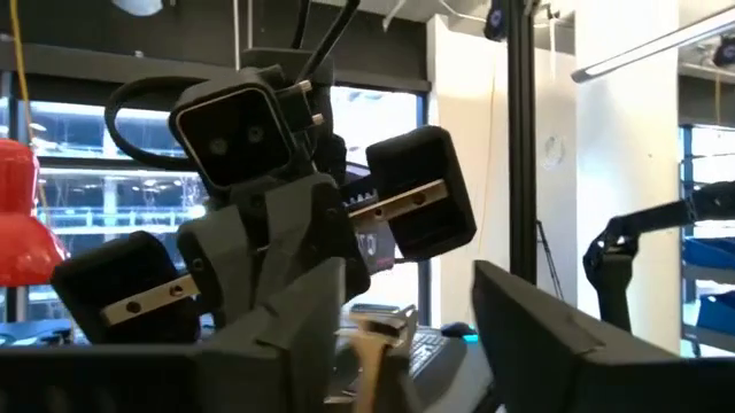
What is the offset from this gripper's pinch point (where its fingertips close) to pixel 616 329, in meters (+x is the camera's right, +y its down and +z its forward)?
(0.034, 0.002, -0.044)

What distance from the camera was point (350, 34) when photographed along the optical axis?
3.329m

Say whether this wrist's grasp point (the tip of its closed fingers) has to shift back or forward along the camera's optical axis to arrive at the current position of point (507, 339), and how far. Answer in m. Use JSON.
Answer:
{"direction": "back", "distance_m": 0.027}

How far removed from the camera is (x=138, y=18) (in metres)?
2.744

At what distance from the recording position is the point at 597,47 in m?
2.925

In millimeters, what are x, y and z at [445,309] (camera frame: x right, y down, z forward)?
(672, 898, 3372)

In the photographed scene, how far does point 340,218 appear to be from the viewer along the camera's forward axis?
0.548 ft

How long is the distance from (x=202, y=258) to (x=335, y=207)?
0.062 metres

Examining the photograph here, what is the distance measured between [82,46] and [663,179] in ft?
14.313

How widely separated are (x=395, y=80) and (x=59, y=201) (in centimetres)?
292.1

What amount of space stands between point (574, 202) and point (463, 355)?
276.3cm

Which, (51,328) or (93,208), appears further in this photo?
(93,208)

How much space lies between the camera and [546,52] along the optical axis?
3.295 metres

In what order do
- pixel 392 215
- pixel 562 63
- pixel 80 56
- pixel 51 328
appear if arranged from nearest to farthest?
pixel 392 215 → pixel 51 328 → pixel 80 56 → pixel 562 63

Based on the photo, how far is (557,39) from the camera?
3.276 metres

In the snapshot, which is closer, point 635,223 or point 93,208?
point 635,223

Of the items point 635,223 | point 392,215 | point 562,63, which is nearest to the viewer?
point 392,215

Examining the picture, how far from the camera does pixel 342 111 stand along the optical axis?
3450 millimetres

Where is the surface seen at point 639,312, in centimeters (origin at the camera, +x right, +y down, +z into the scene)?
(207.5, 79.3, 284.7)

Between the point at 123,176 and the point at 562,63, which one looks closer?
the point at 123,176

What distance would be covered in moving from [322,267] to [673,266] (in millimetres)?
3685

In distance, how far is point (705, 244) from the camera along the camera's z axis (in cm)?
315.3

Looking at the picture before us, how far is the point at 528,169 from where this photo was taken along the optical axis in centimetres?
59.5

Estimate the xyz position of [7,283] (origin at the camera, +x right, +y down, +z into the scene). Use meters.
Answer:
(-0.308, 0.062, 0.312)

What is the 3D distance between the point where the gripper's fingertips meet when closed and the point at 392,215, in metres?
0.073

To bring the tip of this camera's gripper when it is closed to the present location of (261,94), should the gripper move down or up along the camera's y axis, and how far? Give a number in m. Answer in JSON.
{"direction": "up", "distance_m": 0.074}

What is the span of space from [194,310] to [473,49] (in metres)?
3.732
